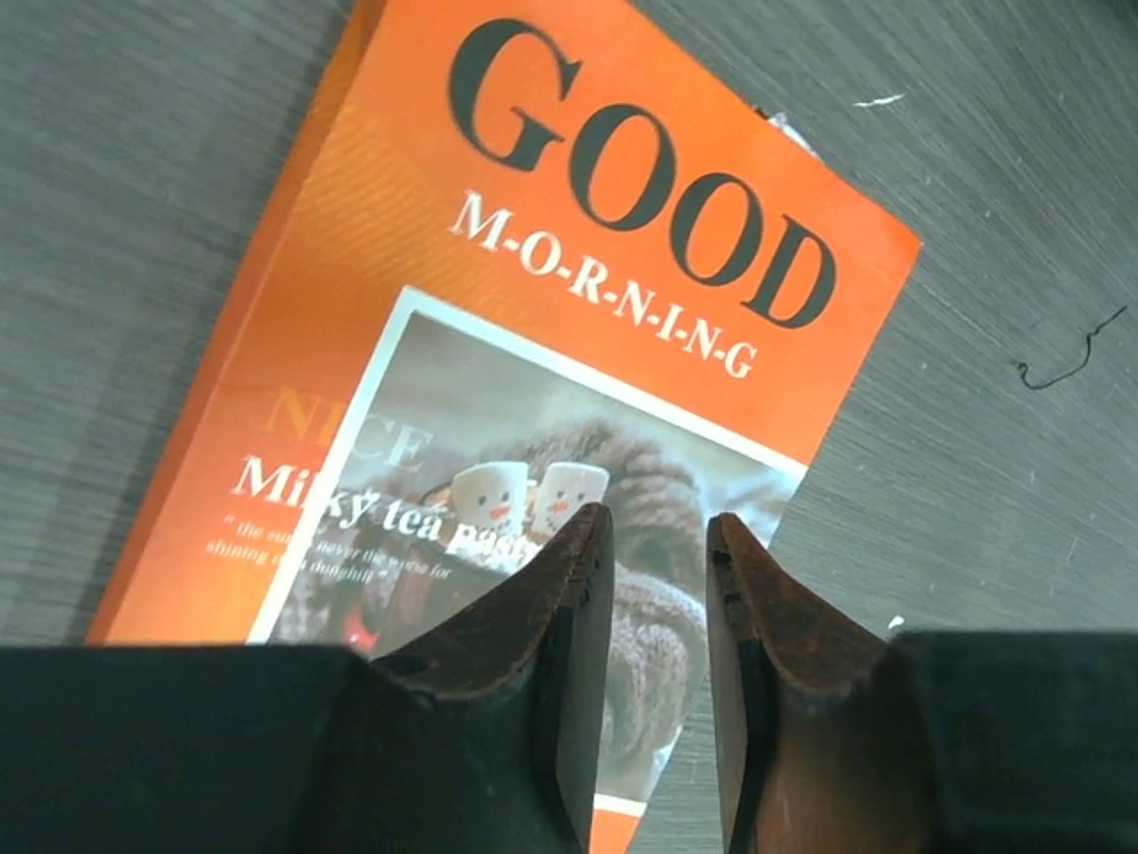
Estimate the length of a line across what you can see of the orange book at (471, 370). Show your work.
True size ~ 17.2 cm
Endpoints: (240, 269), (781, 506)
Size in pixels = sqrt((781 - 240)**2 + (506 - 269)**2) = 591 px
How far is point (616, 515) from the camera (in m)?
0.231
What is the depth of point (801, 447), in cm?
25.8
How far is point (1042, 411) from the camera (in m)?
0.399
